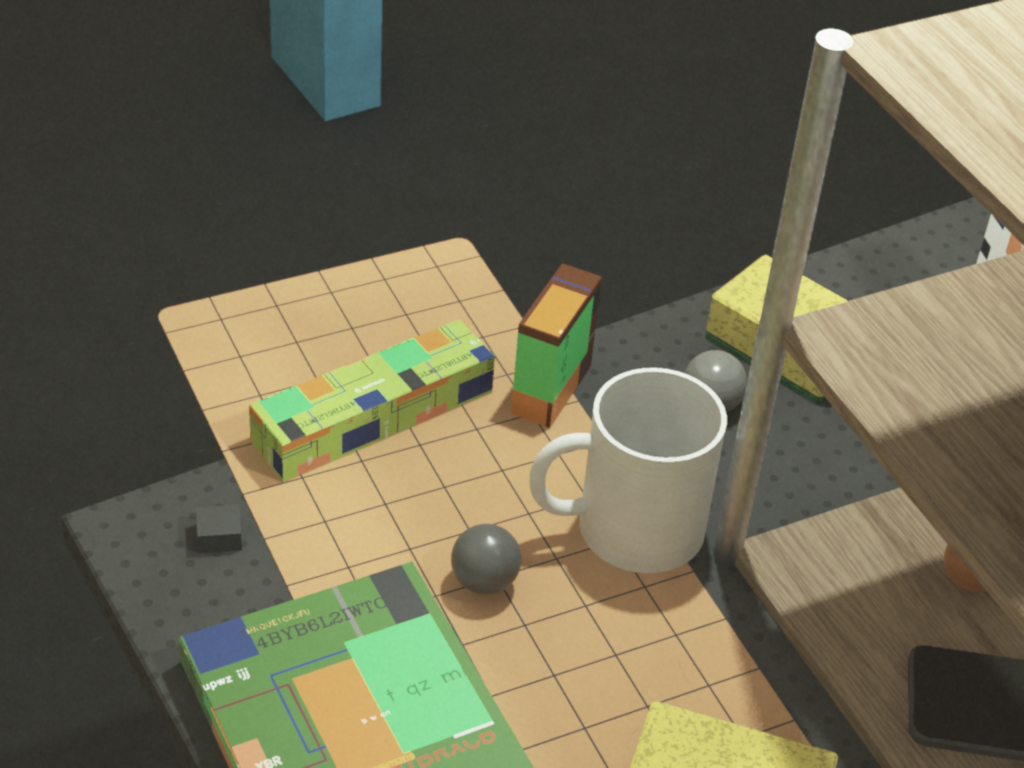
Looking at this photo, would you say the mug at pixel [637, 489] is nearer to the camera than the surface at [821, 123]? no
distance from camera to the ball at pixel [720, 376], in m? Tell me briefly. Estimated at 1.27 m.
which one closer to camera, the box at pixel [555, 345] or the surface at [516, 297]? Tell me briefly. The box at pixel [555, 345] sits closer.
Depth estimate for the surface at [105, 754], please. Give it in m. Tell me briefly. The camera is 1.87 m from the surface at [105, 754].
